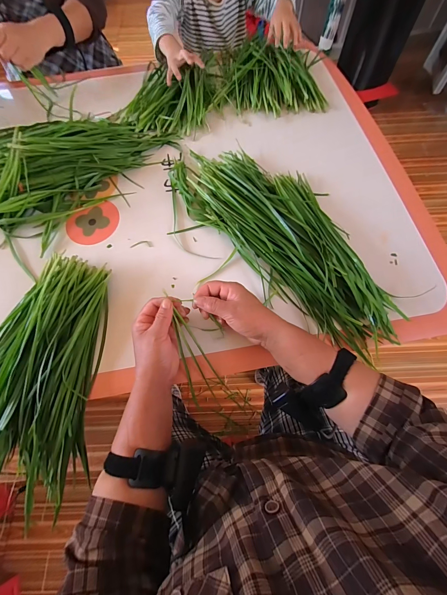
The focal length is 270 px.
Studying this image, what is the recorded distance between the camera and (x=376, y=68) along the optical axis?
138.5cm

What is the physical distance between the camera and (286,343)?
332 mm

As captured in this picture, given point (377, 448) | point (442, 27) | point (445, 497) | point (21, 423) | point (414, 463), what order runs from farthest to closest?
point (442, 27) → point (21, 423) → point (377, 448) → point (414, 463) → point (445, 497)

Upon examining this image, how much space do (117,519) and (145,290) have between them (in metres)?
0.287

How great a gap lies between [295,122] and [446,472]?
60.5 centimetres

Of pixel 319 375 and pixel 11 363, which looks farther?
pixel 11 363

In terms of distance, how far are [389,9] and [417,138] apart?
2.054 ft

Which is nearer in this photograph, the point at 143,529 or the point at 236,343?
the point at 143,529

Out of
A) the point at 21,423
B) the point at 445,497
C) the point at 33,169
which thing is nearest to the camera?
the point at 445,497

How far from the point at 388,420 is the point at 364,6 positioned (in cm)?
179.4

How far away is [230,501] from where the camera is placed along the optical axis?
29.9 cm

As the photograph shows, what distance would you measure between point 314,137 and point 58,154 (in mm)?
481

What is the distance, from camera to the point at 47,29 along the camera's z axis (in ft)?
1.893

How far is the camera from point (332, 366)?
321mm

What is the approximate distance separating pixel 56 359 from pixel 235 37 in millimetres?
940

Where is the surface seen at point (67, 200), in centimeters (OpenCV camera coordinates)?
(-28.2, -17.5, 48.1)

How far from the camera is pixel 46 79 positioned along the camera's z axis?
2.020ft

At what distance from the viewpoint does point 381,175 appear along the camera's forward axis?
49.4cm

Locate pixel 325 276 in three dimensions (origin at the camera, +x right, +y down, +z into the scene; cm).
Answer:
(15.1, -3.1, 39.4)

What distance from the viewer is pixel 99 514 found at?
0.269m

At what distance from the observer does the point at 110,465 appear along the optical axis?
29.8 centimetres

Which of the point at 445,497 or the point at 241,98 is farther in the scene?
the point at 241,98

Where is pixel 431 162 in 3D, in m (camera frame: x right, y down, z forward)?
(1.090, -0.708, 1.397)
